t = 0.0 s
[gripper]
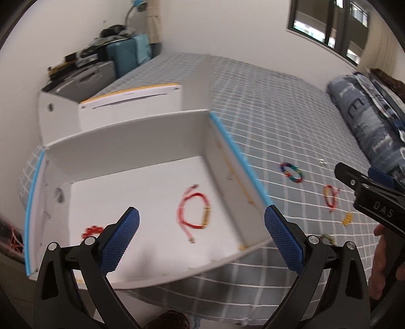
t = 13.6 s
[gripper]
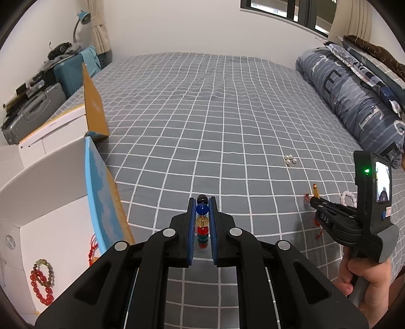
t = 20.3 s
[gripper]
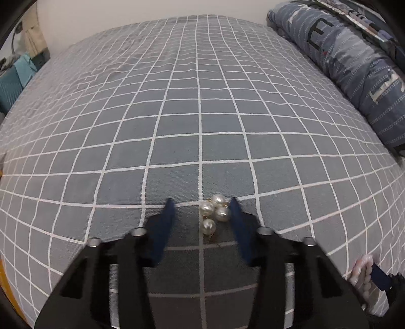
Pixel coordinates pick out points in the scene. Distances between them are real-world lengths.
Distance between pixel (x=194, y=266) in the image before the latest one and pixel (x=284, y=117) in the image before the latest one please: About 52.6 centimetres
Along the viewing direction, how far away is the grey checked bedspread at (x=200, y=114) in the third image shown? About 18.3 centimetres
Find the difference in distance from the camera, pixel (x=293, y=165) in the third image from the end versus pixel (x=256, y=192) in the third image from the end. About 17.9 centimetres
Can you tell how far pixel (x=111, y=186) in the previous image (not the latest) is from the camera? About 22.1 centimetres
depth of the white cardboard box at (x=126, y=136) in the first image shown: About 24.5 centimetres
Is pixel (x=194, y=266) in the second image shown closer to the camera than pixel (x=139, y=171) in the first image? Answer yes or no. Yes
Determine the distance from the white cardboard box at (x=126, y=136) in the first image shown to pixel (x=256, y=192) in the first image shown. About 22.5 centimetres
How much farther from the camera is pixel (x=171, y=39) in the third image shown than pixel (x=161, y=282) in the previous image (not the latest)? 34.4 centimetres
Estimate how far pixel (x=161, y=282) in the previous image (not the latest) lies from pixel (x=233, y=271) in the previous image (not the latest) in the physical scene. About 17.4 centimetres
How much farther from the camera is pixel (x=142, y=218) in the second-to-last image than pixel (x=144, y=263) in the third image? 16.2 centimetres
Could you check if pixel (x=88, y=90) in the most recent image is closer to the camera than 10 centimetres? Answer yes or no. No
